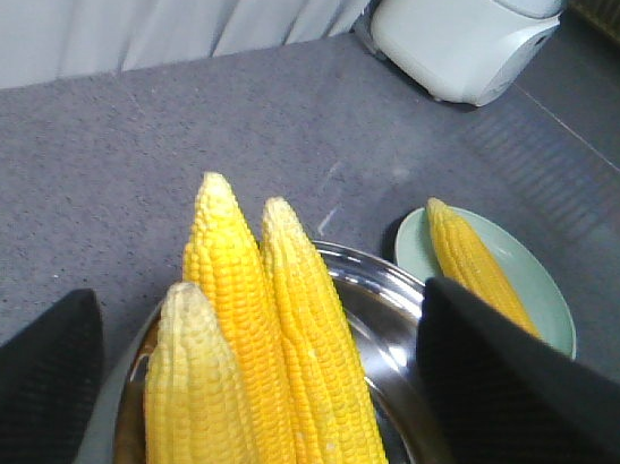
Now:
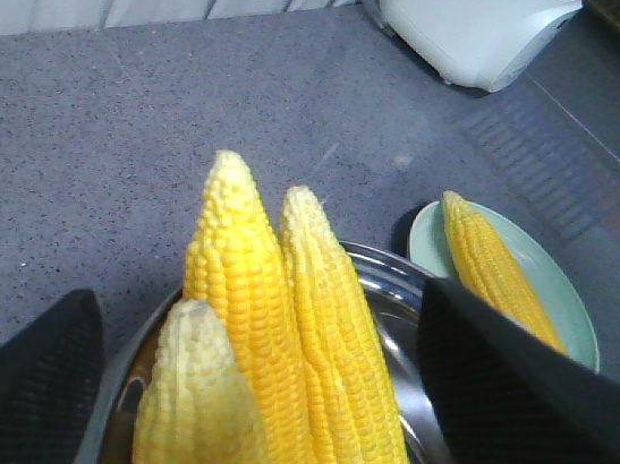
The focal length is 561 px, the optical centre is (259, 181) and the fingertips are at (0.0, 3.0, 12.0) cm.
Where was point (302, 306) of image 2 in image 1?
[280, 293]
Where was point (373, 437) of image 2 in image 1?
[342, 397]
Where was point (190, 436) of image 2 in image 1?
[185, 381]
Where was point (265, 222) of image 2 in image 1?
[244, 225]
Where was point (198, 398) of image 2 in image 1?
[189, 353]
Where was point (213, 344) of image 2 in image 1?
[200, 313]
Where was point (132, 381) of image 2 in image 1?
[141, 358]
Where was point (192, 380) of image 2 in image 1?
[185, 340]
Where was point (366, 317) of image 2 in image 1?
[333, 300]
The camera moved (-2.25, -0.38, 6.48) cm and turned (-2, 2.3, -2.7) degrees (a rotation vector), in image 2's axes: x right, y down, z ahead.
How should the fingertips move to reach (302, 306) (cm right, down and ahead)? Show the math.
Match in image 1: (280, 293)
Lens distortion: small
With the camera's turn undone = (280, 293) rotated by (2, -2.3, 2.7) degrees = (253, 273)
Shift in x = 253 - 302 = -49 px
Pixels from centre = 253 - 259 = -6 px
Depth = (focal length × move right - pixels from centre × move ahead) / shift = (561 × (-2.25) - (-6) × 6.48) / (-49) = (-1262.25 - (-38.88)) / (-49) = -1223.37 / (-49) = 25.0 cm
Right of the camera = (x - centre x) × depth / focal length = (302 - 259) × 25.0 / 561 = 1.9 cm
Down from the camera = (y - centre y) × depth / focal length = (306 - 181) × 25.0 / 561 = 5.6 cm
From the fingertips = (right, down, depth) - fingertips = (1.9, 5.6, 25.0) - (0.0, 3.0, 12.0) = (1.9, 2.6, 13.0) cm
If I closed now, would that point be between the fingertips? no
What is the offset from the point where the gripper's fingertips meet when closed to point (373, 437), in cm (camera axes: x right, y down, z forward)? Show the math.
Match in image 1: (342, 397)
Lens distortion: small
With the camera's turn undone = (342, 397) rotated by (2, -2.3, 2.7) degrees = (309, 377)
Shift in x = 309 - 373 = -64 px
Pixels from centre = 309 - 259 = 50 px
Depth = (focal length × move right - pixels from centre × move ahead) / shift = (561 × (-2.25) - 50 × 6.48) / (-64) = (-1262.25 - 324) / (-64) = -1586.25 / (-64) = 24.8 cm
Right of the camera = (x - centre x) × depth / focal length = (373 - 259) × 24.8 / 561 = 5.0 cm
Down from the camera = (y - centre y) × depth / focal length = (437 - 181) × 24.8 / 561 = 11.3 cm
From the fingertips = (right, down, depth) - fingertips = (5.0, 11.3, 24.8) - (0.0, 3.0, 12.0) = (5.0, 8.3, 12.8) cm
If I closed now, would that point be between the fingertips? no
